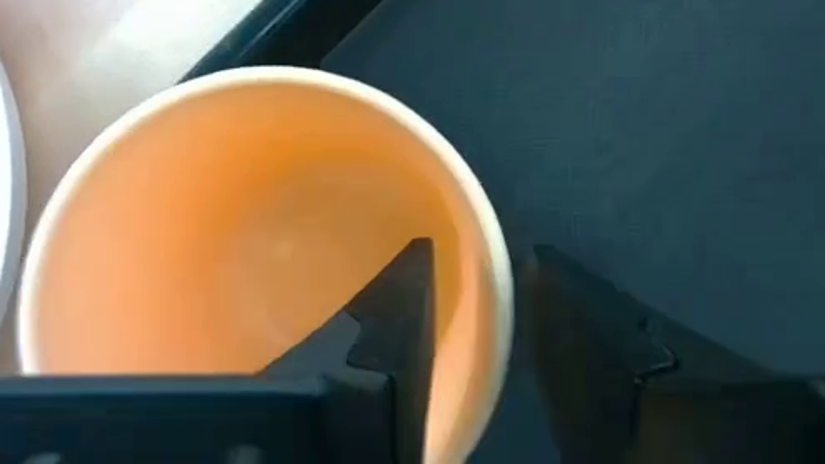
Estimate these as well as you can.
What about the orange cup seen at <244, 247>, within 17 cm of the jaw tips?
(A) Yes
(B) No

A

